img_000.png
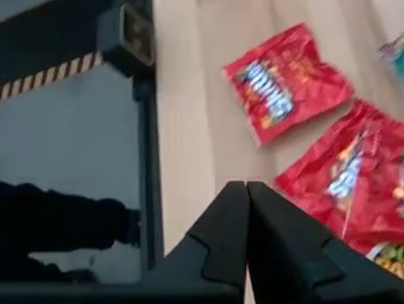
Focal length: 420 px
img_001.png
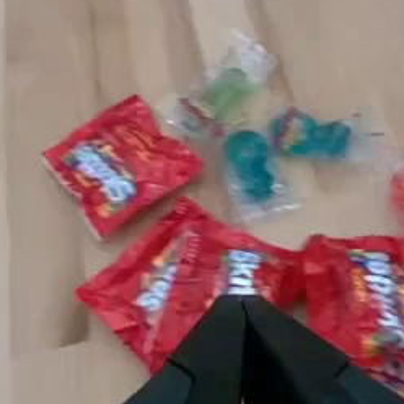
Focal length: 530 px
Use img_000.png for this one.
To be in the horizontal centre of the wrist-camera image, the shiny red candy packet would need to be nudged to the left.
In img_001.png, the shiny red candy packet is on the left.
